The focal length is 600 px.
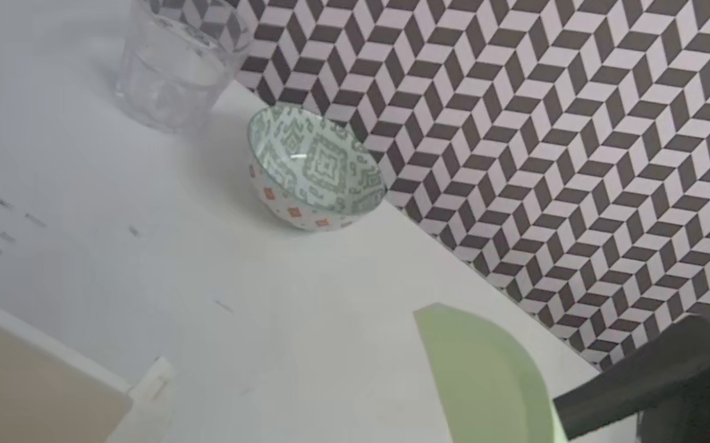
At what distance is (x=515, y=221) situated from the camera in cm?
66.6

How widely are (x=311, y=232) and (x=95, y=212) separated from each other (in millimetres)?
161

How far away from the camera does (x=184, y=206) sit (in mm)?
512

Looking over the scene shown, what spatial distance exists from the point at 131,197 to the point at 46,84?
0.12m

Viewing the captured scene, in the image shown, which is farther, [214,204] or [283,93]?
[283,93]

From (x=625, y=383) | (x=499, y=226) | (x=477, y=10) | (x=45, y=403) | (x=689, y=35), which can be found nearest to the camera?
(x=625, y=383)

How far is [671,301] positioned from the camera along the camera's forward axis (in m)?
0.64

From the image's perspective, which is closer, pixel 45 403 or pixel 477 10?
pixel 45 403

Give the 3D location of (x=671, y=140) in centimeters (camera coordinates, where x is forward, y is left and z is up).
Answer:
(55.8, -32.5, 7.8)

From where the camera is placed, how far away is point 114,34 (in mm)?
619

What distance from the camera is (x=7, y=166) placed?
0.47m

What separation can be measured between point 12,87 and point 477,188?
0.41m

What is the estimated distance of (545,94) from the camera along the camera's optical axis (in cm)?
59.2

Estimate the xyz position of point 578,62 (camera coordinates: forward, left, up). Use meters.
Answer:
(0.564, -0.225, 0.149)

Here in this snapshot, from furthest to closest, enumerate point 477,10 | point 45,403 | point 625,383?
point 477,10
point 45,403
point 625,383

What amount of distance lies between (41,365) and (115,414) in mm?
27

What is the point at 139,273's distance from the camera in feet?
1.49

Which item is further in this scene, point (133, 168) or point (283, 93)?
point (283, 93)

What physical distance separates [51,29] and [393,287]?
0.35 meters

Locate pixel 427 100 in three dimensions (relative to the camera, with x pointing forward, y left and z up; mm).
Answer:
(644, -84, 119)

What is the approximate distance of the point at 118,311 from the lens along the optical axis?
0.43 m

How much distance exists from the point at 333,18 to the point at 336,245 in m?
0.23

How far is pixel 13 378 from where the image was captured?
234 mm
